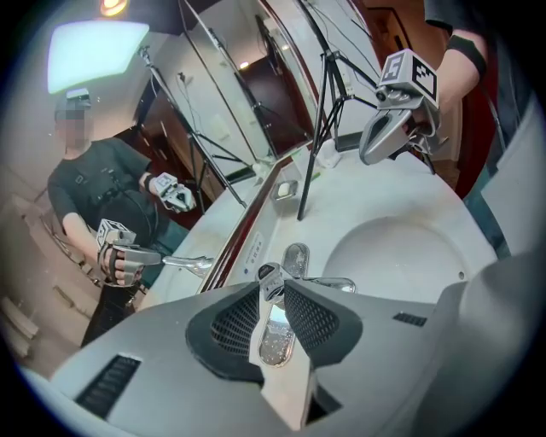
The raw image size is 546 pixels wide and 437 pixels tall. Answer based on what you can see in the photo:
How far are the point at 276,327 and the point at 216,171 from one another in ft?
1.820

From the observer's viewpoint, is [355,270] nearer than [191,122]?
Yes

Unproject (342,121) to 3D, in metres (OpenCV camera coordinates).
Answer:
(0.372, -0.496, 0.531)

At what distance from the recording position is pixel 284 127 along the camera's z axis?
674mm

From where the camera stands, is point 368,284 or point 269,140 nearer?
point 368,284

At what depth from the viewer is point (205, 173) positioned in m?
0.635

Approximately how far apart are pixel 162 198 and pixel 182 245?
1.142ft

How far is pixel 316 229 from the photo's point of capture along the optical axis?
0.351 meters

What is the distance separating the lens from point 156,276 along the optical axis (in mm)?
500

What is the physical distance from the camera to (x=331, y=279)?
0.160 metres

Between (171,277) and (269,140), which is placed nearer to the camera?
(171,277)

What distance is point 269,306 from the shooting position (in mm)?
240

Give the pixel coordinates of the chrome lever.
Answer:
[270, 278]

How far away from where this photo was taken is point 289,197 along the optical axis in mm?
381

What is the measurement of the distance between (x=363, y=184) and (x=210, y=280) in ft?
1.723

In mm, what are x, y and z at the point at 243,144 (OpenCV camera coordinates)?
(-180, -470, 769)

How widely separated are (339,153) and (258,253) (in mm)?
666

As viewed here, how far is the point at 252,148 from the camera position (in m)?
0.781
